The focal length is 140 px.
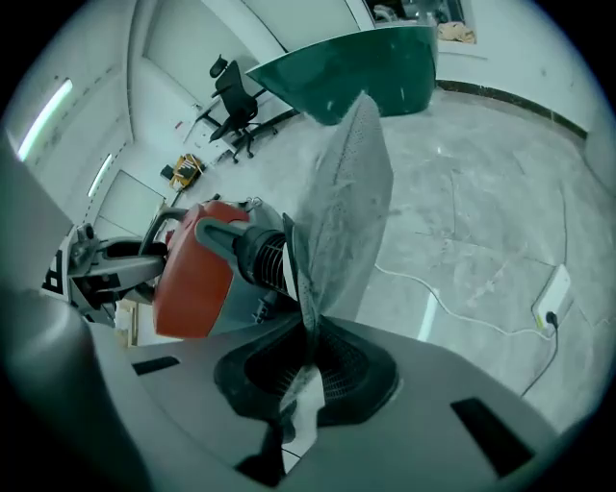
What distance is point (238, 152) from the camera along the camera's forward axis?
58.82 inches

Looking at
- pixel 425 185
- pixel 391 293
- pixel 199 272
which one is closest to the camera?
pixel 199 272

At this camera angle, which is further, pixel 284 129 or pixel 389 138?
pixel 284 129

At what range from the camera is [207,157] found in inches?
77.27

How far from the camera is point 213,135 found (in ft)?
3.947

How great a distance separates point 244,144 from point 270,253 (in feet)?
6.640

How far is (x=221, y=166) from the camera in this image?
198.5cm

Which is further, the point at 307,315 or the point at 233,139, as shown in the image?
the point at 233,139

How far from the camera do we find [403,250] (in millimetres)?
405

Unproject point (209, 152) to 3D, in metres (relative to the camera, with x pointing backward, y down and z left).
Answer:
(-1.813, -1.521, 1.576)

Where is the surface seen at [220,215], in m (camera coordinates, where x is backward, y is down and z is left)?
(-0.169, -0.041, 0.112)

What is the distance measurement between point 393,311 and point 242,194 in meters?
1.242

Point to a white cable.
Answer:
(429, 287)

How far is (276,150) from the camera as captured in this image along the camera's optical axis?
1131mm

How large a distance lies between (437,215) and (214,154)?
277.8 cm

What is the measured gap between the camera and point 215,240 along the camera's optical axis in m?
0.114

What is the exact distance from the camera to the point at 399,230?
433 mm

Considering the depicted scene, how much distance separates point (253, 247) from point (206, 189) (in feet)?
8.199
